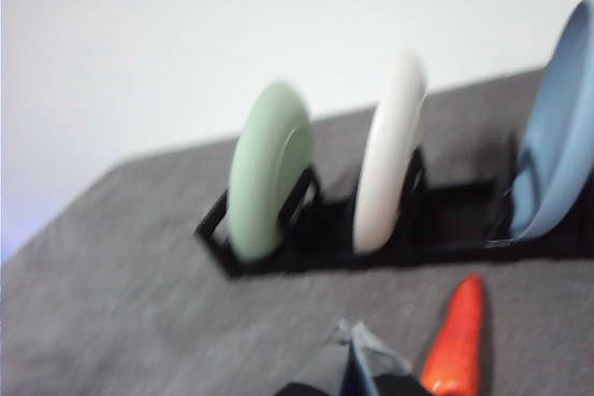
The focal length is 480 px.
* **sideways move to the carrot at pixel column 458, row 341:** 7.9 centimetres to the right
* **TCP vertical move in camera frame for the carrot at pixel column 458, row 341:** down
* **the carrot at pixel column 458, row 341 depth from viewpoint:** 36.1 centimetres
